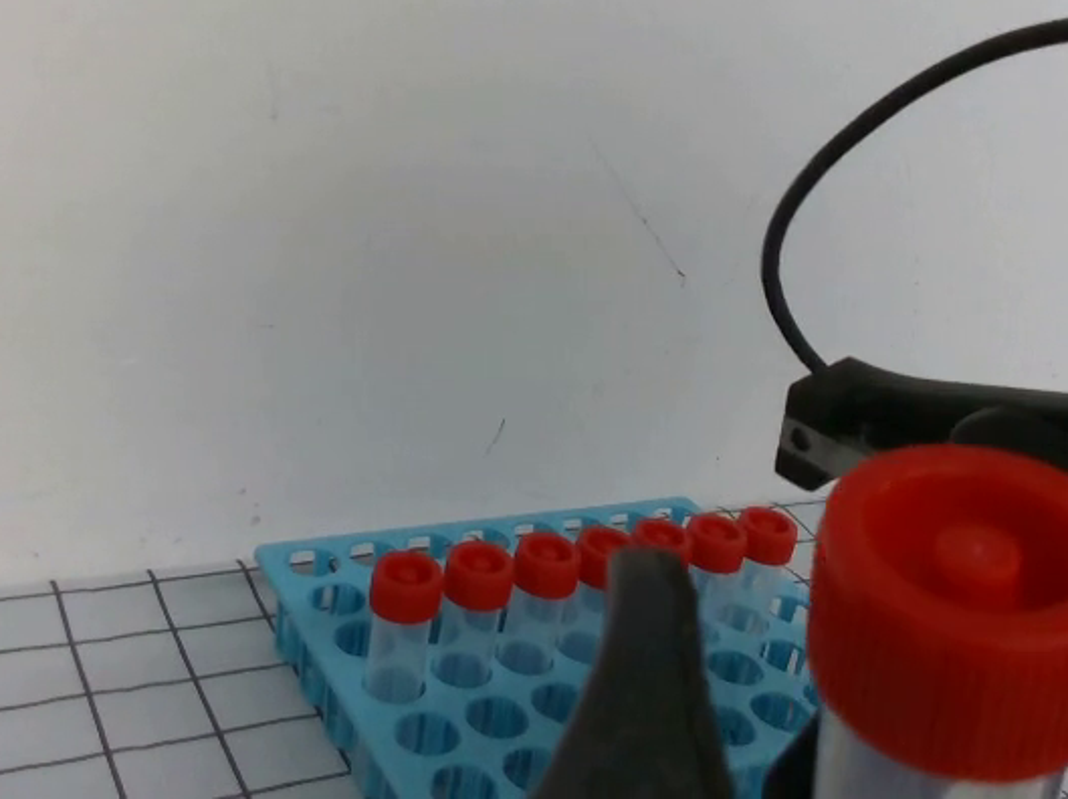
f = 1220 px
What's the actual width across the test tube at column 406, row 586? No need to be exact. about 1 inch
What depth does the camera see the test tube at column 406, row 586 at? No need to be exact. about 21 inches
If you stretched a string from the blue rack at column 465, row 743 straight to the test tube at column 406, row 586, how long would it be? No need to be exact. about 3 inches
